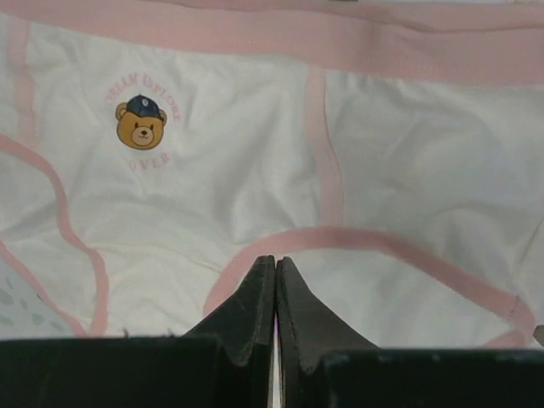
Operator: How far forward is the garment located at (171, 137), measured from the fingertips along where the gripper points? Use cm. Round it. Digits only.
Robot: 6
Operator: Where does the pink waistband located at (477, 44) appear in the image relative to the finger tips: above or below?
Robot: above
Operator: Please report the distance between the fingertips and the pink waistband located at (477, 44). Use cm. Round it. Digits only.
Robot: 9
